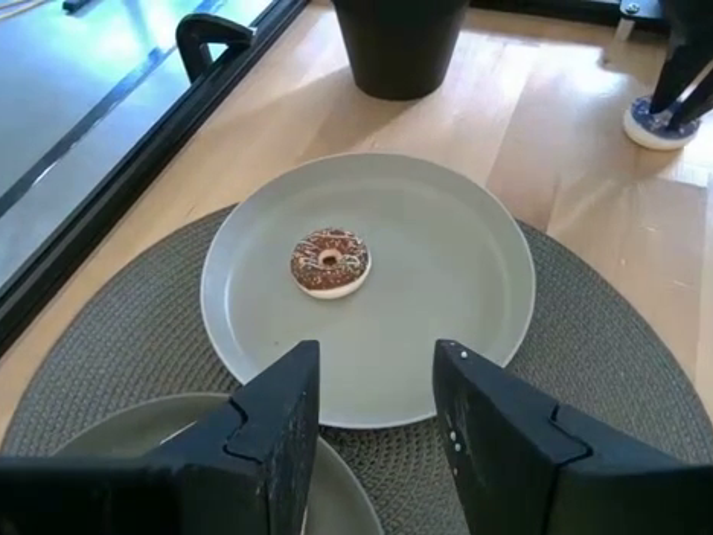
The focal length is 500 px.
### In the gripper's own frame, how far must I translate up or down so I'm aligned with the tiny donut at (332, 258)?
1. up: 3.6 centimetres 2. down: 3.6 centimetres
2

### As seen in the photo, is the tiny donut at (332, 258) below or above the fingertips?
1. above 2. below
1

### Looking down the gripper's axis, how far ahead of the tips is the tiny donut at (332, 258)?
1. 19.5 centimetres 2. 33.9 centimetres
1

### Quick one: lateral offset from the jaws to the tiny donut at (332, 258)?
Left: 1.2 centimetres.

